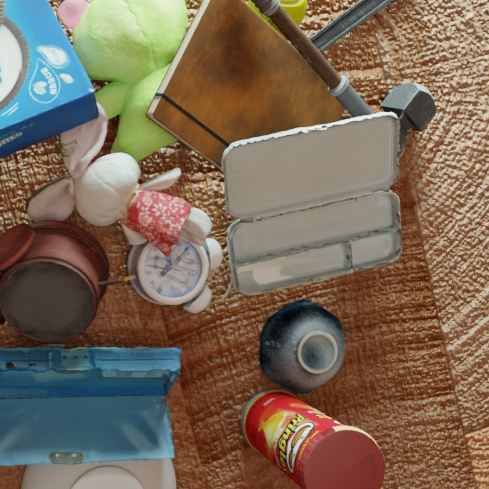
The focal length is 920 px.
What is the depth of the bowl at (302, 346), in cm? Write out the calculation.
Opposite edges: (303, 299), (303, 393)
Actual span ≈ 10.9 cm
Apparent span = 393 - 299 = 94 px
Distance from the camera = focal length · actual span / apparent span = 920 · 10.9 / 94 = 106.7 cm
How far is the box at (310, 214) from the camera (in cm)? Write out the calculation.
Opposite edges: (393, 113), (238, 290)
Actual span ≈ 26.2 cm
Apparent span = √((393 - 238)² + (290 - 113)²) = 235 px
Distance from the camera = focal length · actual span / apparent span = 920 · 26.2 / 235 = 102.6 cm
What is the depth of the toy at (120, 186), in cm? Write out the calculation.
Opposite edges: (62, 133), (200, 245)
Actual span ≈ 18.7 cm
Apparent span = √((200 - 62)² + (245 - 133)²) = 178 px
Distance from the camera = focal length · actual span / apparent span = 920 · 18.7 / 178 = 96.7 cm
